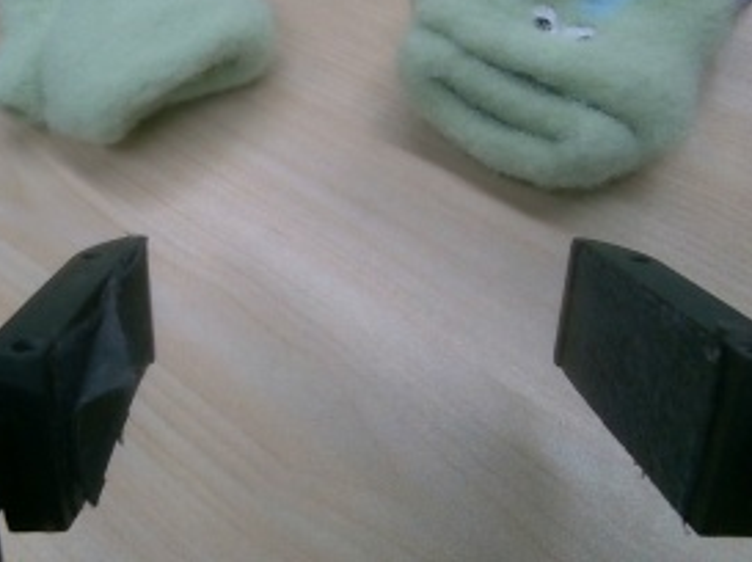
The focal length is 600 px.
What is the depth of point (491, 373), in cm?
12.6
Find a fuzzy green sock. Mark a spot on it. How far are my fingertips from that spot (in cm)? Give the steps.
Where the fingertips would meet: at (346, 266), depth ≈ 11.2 cm
Fuzzy green sock: at (574, 20), depth ≈ 14.3 cm
Forward = object depth − fingertip depth = 14.3 − 11.2 = 3.1 cm
Right of the fingertips ≈ 5.7 cm
Down from the fingertips ≈ -5.7 cm
Total distance = √(forward² + right² + down²) = √(3.1² + 5.7² + (-5.7)²) = 8.6 cm
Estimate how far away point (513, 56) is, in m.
0.14
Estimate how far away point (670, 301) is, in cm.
7.3
